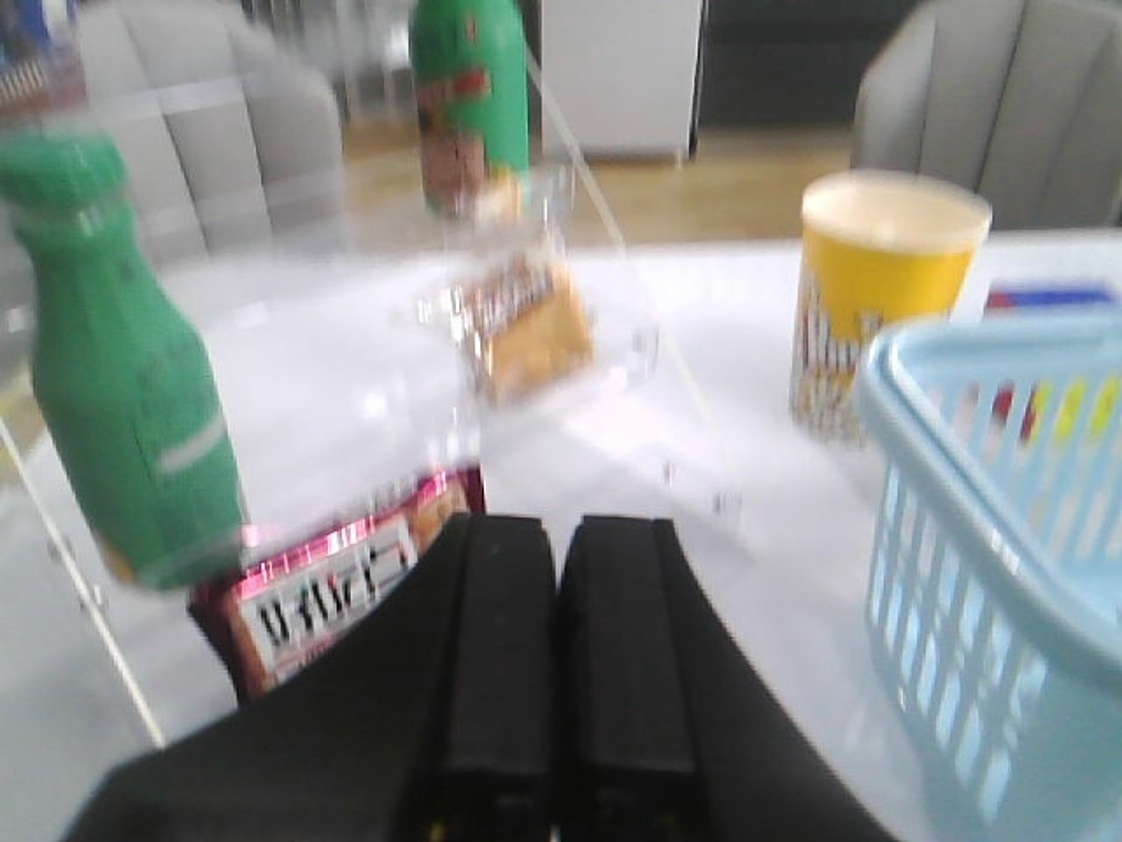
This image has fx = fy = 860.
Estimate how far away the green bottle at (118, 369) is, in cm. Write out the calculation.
True size ≈ 18.8 cm
Opposite edges: (28, 135), (199, 577)
Size in the image = √((199 − 28)² + (577 − 135)²) = 474 px
Depth = focal length × true size ÷ size in the image = 860 × 18.8 ÷ 474 = 34.1 cm
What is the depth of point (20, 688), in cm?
47.1
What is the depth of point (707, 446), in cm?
64.8
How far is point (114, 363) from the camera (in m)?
0.327
